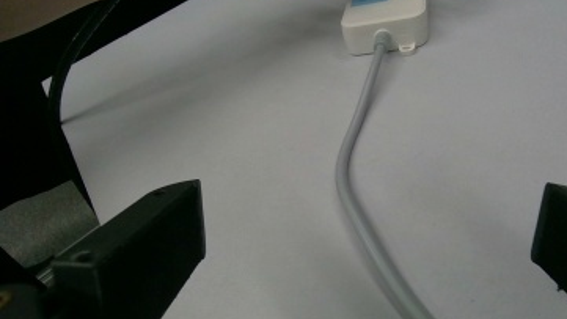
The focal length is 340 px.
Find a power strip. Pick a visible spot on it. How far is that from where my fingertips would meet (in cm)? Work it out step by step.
Where the fingertips would meet: at (359, 184), depth ≈ 11.2 cm
Power strip: at (387, 10), depth ≈ 27.5 cm
Ahead = object depth − fingertip depth = 27.5 − 11.2 = 16.3 cm
Right of the fingertips ≈ 3.5 cm
Down from the fingertips ≈ -13.1 cm
Distance = √(ahead² + right² + down²) = √(16.3² + 3.5² + (-13.1)²) = 21.2 cm
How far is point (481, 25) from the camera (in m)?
0.274
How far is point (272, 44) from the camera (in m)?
0.355
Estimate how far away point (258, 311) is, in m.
0.177
